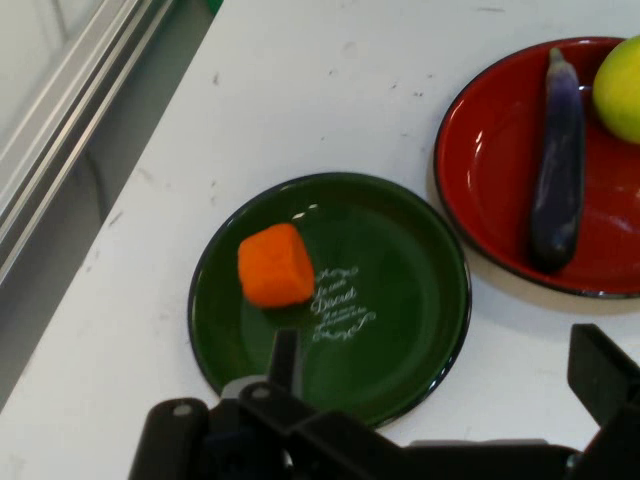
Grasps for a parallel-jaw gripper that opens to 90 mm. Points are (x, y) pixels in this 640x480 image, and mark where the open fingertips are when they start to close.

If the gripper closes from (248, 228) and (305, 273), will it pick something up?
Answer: No

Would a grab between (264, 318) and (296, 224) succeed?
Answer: Yes

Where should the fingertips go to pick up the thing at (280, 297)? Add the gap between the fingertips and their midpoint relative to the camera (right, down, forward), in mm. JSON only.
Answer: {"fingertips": [[234, 275], [318, 262]], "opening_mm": 71, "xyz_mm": [-36, 24, 493]}

